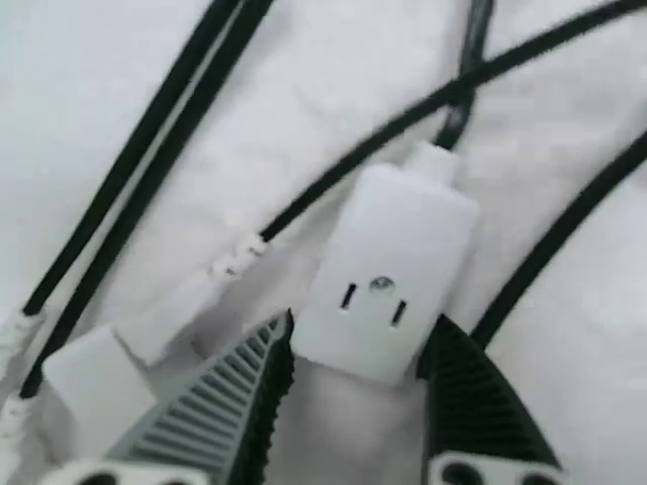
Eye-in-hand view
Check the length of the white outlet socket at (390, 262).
The true length of the white outlet socket at (390, 262), not its pixel size, is 0.055 meters.
